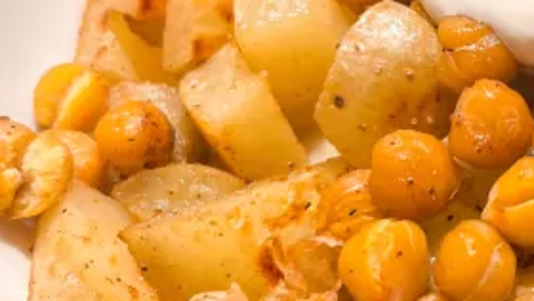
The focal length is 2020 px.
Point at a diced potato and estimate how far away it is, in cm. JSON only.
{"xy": [224, 237], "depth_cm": 20.5}
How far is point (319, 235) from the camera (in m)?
0.203
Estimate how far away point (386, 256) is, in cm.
19.6
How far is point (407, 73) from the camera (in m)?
0.209
